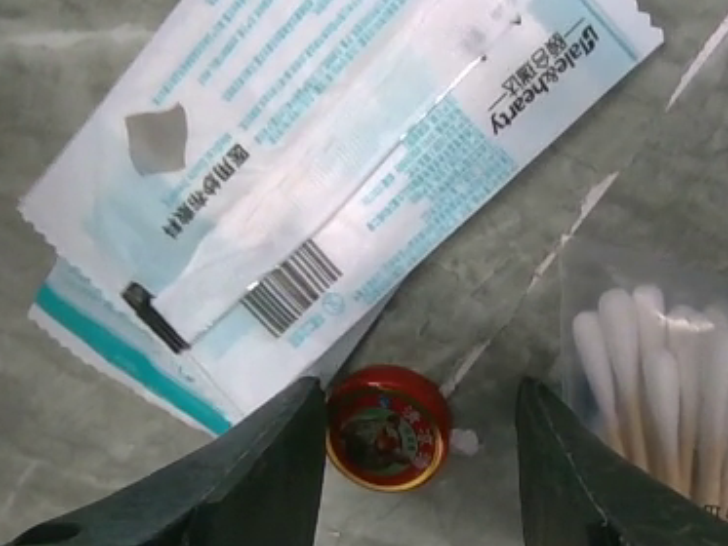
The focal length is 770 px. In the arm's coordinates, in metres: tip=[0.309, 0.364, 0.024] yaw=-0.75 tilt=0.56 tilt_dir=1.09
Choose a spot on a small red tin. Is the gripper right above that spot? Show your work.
Small red tin: at (387, 428)
Where the gripper would land: (418, 395)
Error right in the image ~ -0.004 m
Error up in the image ~ -0.006 m
Image right, in the arm's axes = (cos(yaw), sin(yaw)) = (cos(-0.75), sin(-0.75)) = (0.732, -0.682)
Image up, in the arm's axes = (-sin(yaw), cos(yaw)) = (0.682, 0.732)
Move = error right * image right + error up * image up = -0.004 * (0.732, -0.682) + (-0.006) * (0.682, 0.732) = (-0.007, -0.002) m
Target = tip + move = (0.309, 0.364) + (-0.007, -0.002) = (0.302, 0.362) m
Distance to move = sqrt((-0.007)**2 + (-0.002)**2) = 0.007 m
Lined up (within 0.02 m)? 0.007 < 0.02, so yes
